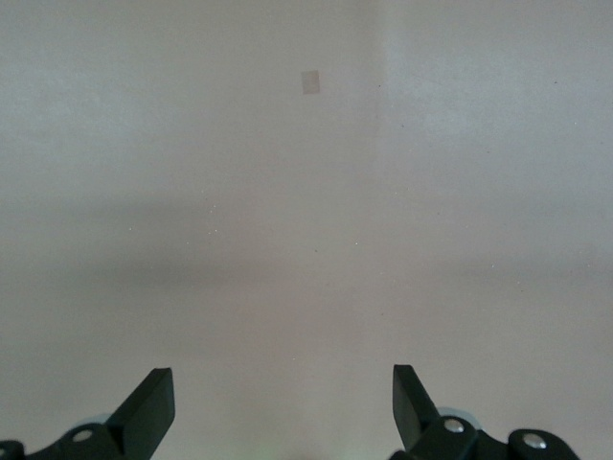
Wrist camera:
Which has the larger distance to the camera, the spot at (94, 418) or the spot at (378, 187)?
the spot at (94, 418)
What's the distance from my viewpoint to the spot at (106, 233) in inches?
21.8 inches
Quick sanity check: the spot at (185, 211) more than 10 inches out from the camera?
yes
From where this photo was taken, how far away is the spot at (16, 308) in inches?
22.7 inches
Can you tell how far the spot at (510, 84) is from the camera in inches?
20.4 inches
